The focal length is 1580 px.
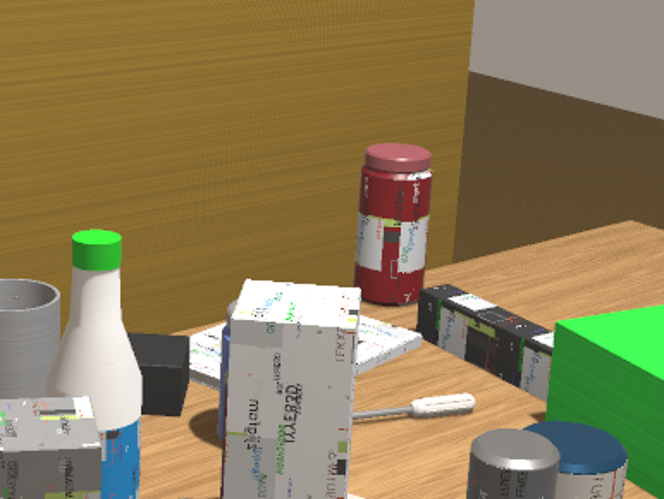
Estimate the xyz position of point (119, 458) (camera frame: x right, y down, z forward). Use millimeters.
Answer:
(-133, 131, 987)

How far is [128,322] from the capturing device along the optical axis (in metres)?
1.800

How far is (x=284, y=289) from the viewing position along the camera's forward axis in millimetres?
974

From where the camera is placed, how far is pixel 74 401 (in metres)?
0.821

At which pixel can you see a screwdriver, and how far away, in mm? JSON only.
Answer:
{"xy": [425, 406], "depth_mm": 1303}

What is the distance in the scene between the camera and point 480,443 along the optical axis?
0.947 meters

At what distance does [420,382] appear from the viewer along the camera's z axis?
1.382 metres

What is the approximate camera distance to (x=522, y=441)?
0.953 m

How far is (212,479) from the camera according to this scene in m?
1.179

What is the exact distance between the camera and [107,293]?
0.965m
